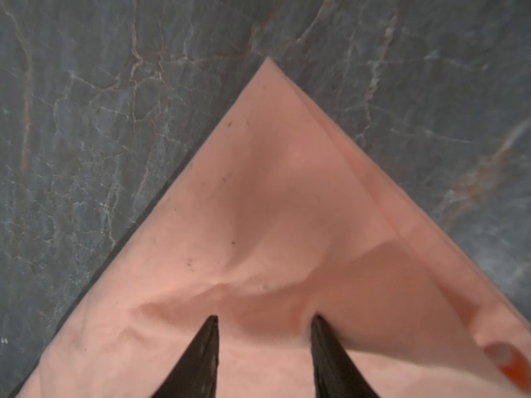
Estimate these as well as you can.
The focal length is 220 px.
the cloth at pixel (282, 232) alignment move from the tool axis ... 10 mm to the right; 28 mm up
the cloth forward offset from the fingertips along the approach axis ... 25 mm
